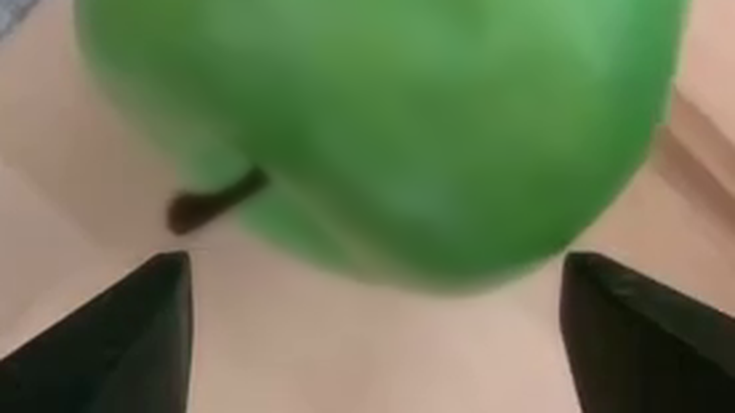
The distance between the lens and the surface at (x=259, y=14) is 9.4 centimeters.
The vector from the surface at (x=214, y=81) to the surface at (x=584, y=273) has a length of 4.8 centimeters.
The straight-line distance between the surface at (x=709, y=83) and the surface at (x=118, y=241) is 12.1 centimeters.
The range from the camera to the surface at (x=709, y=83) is 17.7 centimeters.
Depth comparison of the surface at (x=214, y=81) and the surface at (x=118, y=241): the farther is the surface at (x=118, y=241).
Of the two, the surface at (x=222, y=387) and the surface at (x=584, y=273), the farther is the surface at (x=222, y=387).
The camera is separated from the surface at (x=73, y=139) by 15.5 centimeters.
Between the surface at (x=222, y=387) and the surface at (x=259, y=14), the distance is 9.6 centimeters.
